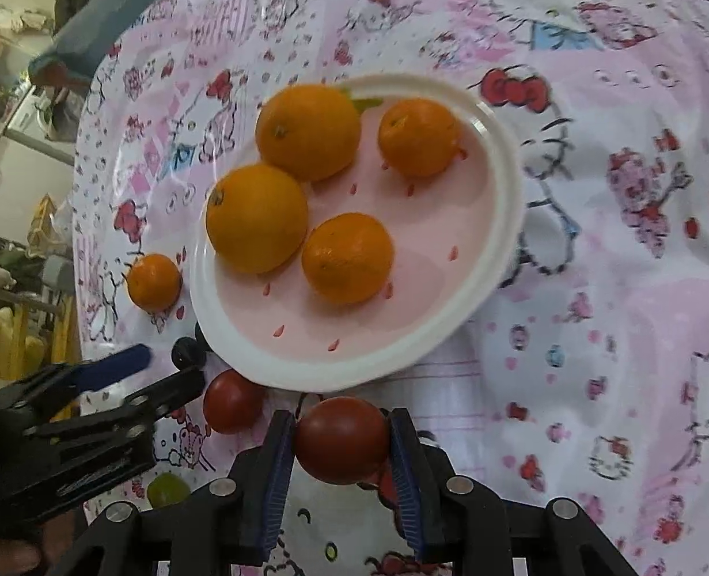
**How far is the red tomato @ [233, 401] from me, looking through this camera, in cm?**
~17.6 centimeters.

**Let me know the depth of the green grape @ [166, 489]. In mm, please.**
~177 millimeters.

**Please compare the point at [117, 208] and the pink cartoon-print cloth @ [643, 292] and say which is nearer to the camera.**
The pink cartoon-print cloth @ [643, 292].

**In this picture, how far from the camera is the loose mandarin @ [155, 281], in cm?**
~22.6 centimeters.

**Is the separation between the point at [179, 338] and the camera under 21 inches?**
Yes.

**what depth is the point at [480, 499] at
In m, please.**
~0.066 meters.

